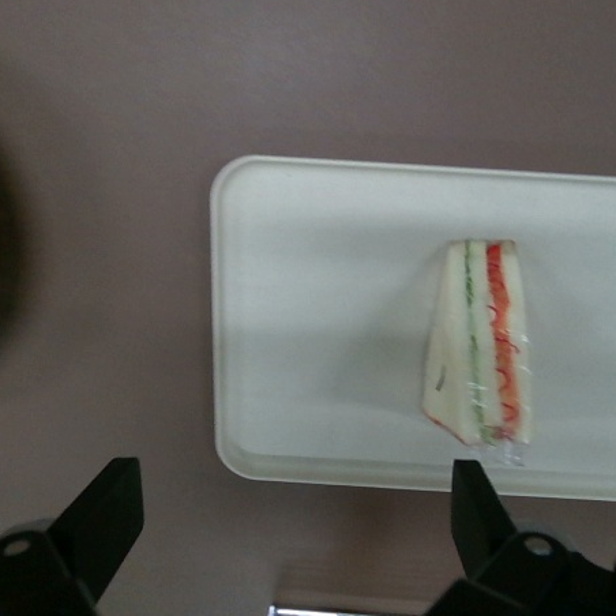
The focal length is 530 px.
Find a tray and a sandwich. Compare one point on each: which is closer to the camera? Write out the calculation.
Tray: pixel (311, 315), depth ≈ 40.8 cm
Sandwich: pixel (481, 341), depth ≈ 34.4 cm
Depths: 34.4 < 40.8
Closer: sandwich
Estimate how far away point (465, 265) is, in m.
0.375
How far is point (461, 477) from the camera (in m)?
0.135
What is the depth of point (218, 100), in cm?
36.4
